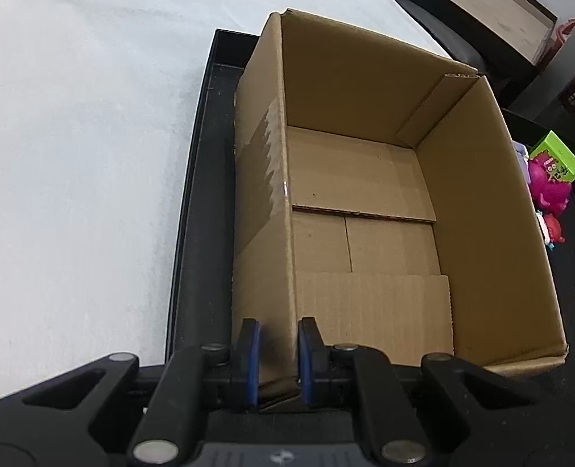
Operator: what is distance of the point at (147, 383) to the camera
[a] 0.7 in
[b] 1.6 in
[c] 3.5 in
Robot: c
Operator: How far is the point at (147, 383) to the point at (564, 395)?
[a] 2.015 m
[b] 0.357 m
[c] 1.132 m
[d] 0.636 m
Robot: b
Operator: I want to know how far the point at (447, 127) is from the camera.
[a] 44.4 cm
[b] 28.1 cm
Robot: b
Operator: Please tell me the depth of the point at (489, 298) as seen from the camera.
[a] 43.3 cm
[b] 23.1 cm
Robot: b
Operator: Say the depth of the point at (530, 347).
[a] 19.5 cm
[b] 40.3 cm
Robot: a
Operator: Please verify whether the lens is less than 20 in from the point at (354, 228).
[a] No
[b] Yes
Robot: b
